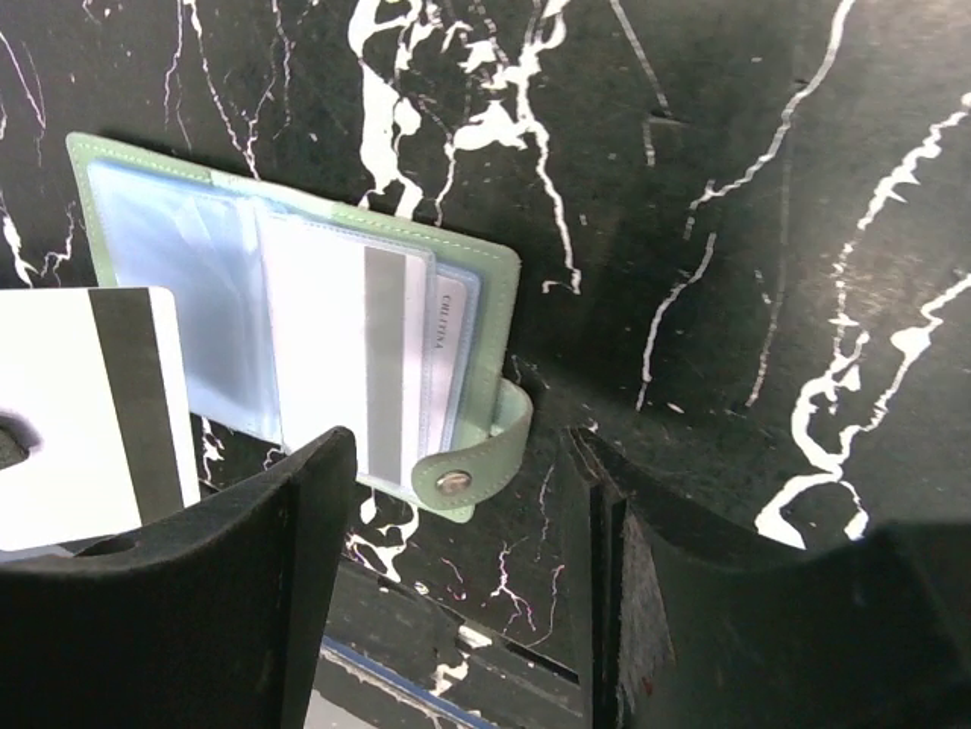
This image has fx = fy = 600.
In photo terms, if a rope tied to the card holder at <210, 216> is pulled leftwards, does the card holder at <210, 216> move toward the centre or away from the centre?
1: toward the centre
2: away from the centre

2: away from the centre

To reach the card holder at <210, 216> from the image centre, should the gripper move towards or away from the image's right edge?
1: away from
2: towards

1: away from

